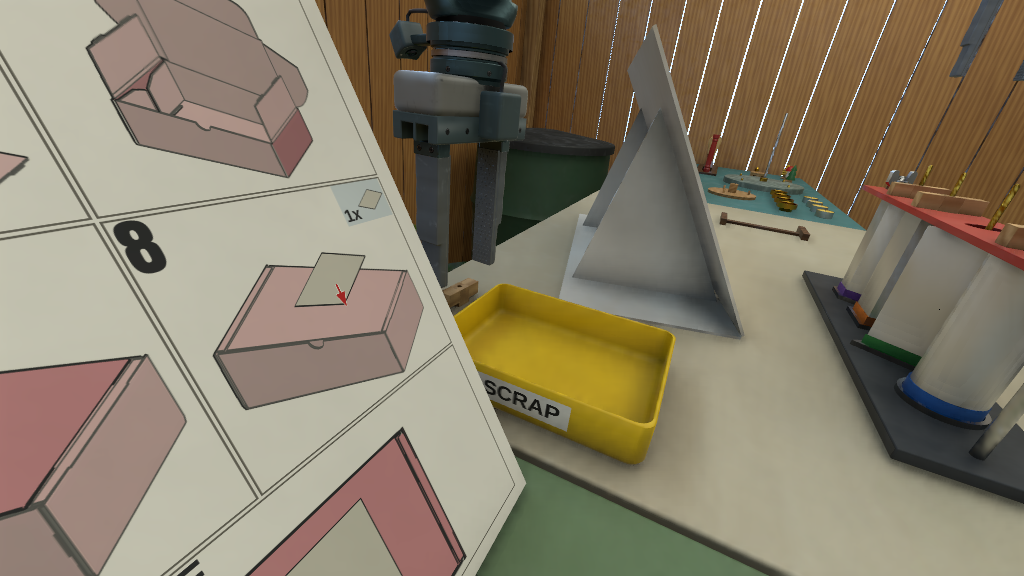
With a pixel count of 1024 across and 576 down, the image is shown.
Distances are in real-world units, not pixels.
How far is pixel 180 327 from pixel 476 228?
1.078 feet

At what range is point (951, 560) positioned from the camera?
0.214 meters

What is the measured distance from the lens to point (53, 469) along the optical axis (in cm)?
8.8

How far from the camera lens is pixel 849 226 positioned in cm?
95.2

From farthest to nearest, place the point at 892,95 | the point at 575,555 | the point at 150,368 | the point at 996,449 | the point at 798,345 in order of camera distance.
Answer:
the point at 892,95
the point at 798,345
the point at 996,449
the point at 575,555
the point at 150,368

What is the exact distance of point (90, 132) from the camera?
10.6 centimetres

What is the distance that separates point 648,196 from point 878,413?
0.277 metres

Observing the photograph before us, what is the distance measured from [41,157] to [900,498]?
0.419 meters

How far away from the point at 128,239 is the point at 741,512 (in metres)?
0.300

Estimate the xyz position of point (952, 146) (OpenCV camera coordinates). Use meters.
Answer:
(1.697, -0.545, 1.536)

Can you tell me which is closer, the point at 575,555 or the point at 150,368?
the point at 150,368

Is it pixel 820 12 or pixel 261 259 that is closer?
pixel 261 259

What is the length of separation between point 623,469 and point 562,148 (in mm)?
1296

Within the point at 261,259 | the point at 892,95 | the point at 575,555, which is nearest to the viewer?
the point at 261,259

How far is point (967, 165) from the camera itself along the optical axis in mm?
1536

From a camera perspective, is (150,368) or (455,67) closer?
(150,368)

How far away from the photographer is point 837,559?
8.21 inches

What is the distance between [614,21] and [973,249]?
1.994 m

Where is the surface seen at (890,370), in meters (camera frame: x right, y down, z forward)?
(0.341, 0.074, 0.359)

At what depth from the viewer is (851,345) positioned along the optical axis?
39.5cm

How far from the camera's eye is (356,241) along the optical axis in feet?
0.550

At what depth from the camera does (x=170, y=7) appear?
0.128 m

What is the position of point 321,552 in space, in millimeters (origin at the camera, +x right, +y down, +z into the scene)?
(-62, 86, 129)
